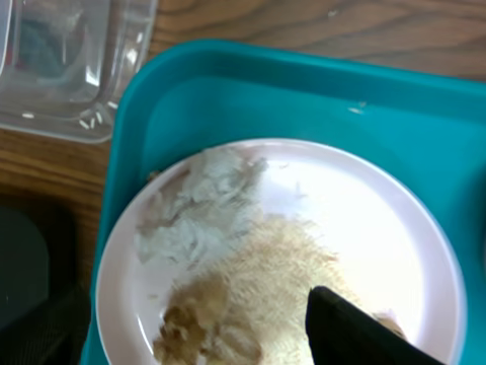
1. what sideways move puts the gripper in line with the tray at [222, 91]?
right 1.3 cm
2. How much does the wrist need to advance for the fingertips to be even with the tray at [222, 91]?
10.9 cm
